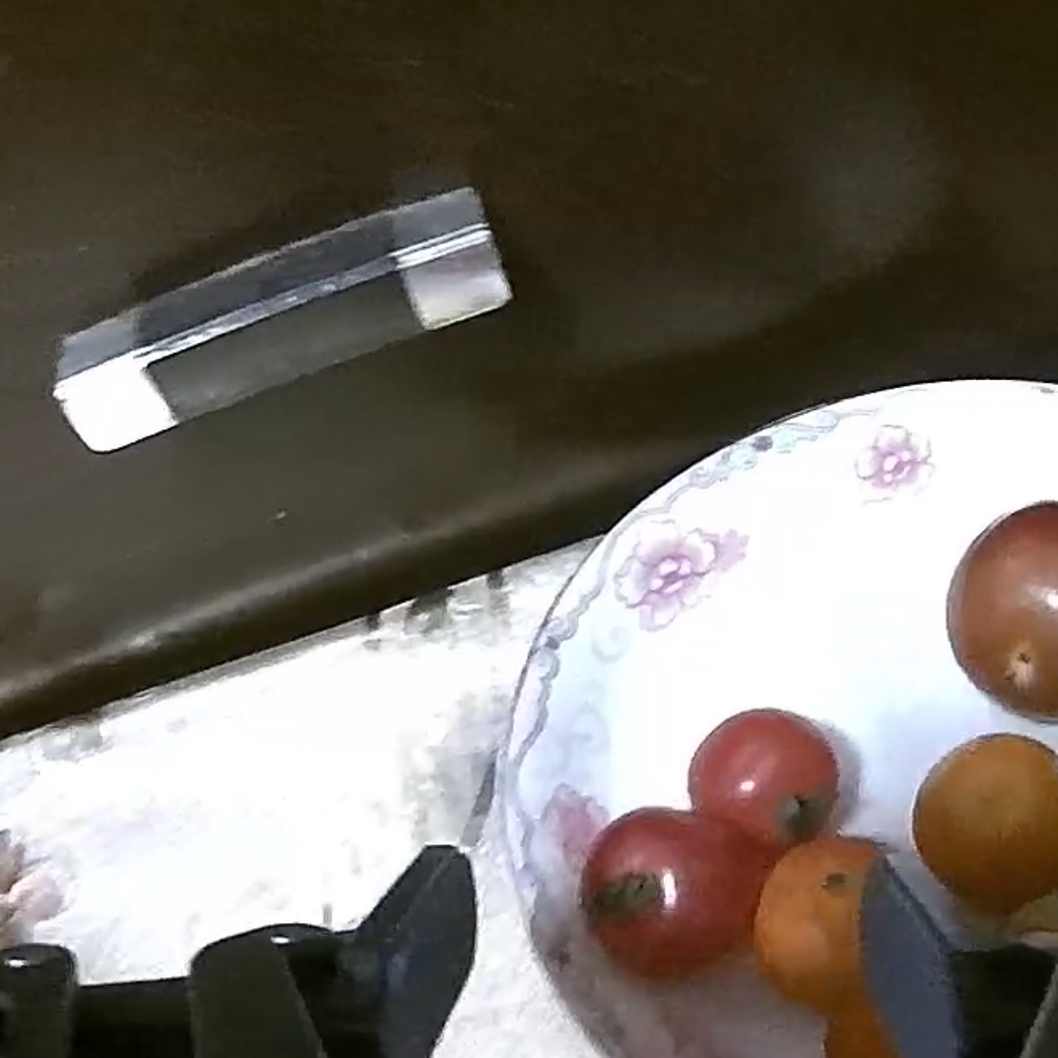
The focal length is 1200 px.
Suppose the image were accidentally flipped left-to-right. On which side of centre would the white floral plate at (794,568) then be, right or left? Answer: left
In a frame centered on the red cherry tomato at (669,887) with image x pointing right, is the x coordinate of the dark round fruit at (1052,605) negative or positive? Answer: positive
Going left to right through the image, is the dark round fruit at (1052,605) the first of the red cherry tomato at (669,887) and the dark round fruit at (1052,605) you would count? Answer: no
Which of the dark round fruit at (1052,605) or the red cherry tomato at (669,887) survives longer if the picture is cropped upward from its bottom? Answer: the dark round fruit
